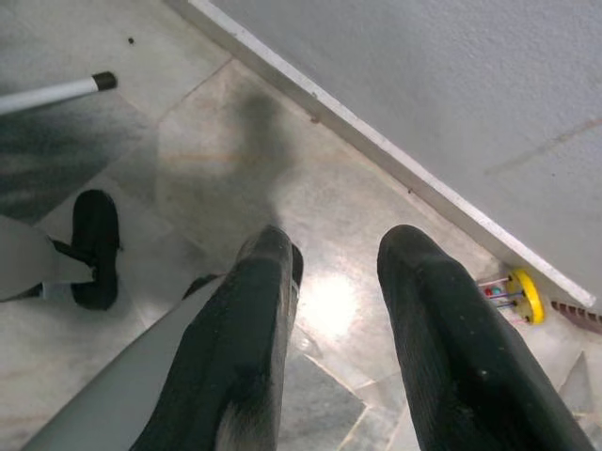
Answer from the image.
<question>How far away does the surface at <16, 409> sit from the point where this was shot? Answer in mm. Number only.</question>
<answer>623</answer>
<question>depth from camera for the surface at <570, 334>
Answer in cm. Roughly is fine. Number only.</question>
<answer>65</answer>
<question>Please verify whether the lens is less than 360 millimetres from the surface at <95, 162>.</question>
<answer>no</answer>
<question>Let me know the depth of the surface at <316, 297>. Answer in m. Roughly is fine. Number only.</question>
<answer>0.63</answer>
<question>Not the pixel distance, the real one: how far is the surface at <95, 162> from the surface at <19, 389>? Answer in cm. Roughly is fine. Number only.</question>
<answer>39</answer>
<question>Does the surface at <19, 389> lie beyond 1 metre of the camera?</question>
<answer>no</answer>
